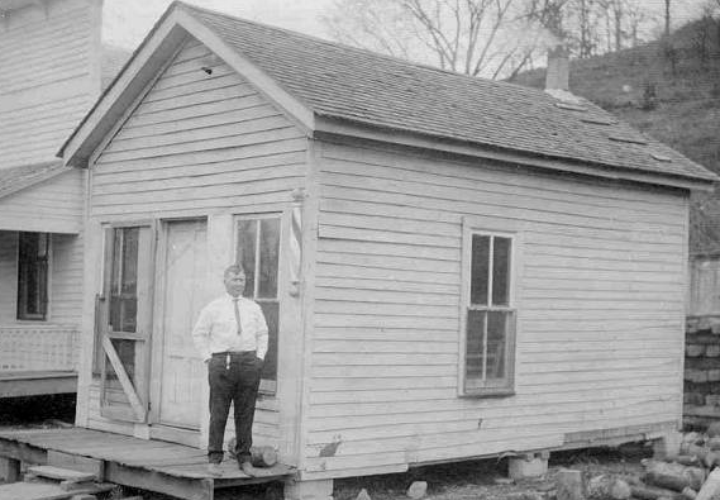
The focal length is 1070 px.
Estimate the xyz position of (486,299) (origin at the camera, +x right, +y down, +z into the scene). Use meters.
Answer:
(1.40, 0.55, 11.85)

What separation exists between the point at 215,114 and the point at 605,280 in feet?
17.4

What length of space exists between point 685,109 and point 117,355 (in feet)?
102

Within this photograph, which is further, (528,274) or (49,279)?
(49,279)

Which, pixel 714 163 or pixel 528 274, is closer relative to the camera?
pixel 528 274

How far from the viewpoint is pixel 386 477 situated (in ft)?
38.4

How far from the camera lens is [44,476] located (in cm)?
1063

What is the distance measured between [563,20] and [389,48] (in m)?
8.66

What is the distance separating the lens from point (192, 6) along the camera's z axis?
11.3 meters

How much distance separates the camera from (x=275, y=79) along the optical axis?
1017 cm

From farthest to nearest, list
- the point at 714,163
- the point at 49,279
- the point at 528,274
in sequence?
the point at 714,163
the point at 49,279
the point at 528,274

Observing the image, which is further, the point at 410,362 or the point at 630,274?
the point at 630,274

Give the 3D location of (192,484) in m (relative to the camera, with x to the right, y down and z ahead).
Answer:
(-1.45, 2.03, 9.27)

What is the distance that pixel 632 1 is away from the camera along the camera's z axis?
47.3 meters

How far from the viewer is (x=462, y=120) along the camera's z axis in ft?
39.2

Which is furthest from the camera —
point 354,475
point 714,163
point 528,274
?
point 714,163

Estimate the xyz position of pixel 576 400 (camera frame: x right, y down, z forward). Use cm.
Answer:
(262, 182, 1292)

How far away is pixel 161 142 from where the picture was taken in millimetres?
12010

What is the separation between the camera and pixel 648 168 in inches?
529

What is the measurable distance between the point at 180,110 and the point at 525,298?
4436 mm

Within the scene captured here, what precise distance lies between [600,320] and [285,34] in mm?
5187

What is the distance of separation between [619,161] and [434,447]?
4.51 meters

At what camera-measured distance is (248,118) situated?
427 inches
